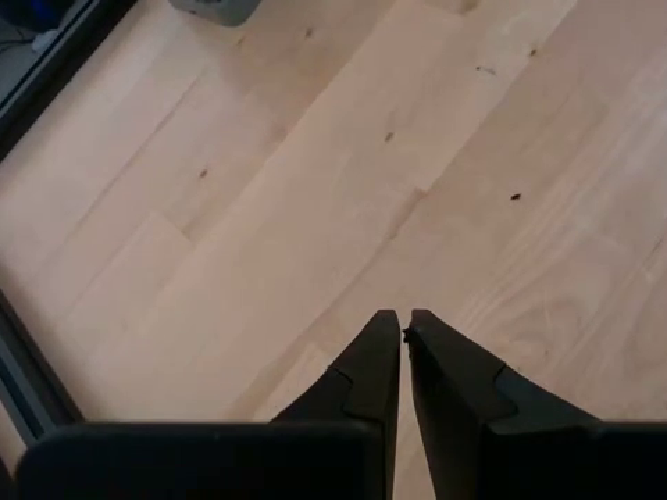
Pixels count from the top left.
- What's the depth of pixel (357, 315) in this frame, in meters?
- 0.216 m
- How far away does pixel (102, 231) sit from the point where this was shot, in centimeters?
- 30.0 cm
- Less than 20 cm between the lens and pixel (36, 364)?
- No
